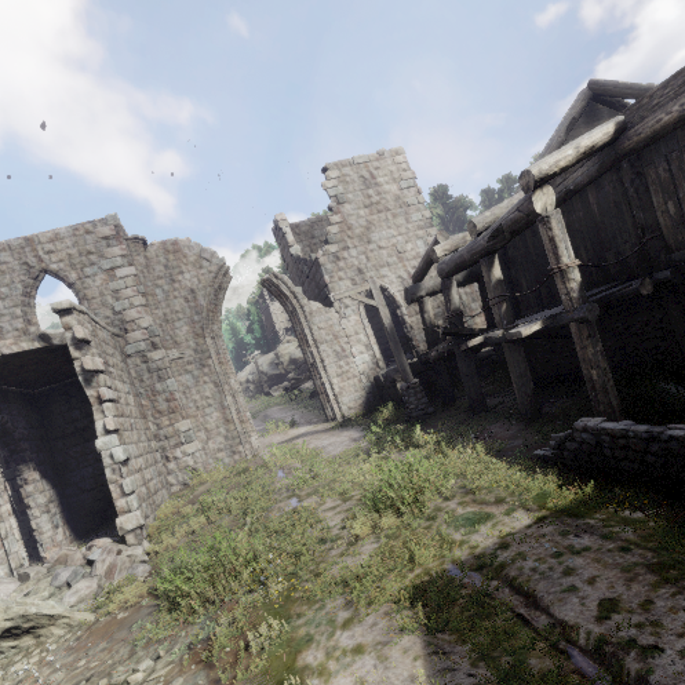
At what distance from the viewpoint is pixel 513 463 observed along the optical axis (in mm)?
8090

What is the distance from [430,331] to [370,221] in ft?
25.5

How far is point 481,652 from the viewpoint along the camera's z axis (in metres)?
3.82

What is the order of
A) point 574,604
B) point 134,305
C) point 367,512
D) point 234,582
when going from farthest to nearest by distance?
point 134,305 → point 367,512 → point 234,582 → point 574,604

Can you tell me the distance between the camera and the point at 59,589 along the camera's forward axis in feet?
28.7

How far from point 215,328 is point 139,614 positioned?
469 inches

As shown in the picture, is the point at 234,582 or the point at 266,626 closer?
the point at 266,626

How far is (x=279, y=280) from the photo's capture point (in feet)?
61.1

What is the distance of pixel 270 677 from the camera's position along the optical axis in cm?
457

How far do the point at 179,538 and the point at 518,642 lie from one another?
8572 mm

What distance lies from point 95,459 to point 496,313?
46.7 ft

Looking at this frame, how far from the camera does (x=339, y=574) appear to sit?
590 centimetres

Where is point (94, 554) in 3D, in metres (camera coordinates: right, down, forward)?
(-5.45, 4.68, 9.57)

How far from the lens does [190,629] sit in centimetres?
616

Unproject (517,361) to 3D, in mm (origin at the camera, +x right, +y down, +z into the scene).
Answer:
(4076, 465, 10214)

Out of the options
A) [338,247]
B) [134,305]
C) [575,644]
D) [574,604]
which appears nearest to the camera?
[575,644]

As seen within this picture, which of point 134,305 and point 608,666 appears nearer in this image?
point 608,666

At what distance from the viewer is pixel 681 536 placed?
4484 mm

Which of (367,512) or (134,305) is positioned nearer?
(367,512)

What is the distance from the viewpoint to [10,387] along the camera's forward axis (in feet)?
46.0

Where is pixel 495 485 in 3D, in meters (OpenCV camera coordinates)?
(2.48, 2.33, 7.05)

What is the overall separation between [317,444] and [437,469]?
6977mm

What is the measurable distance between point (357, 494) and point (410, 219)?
1499cm
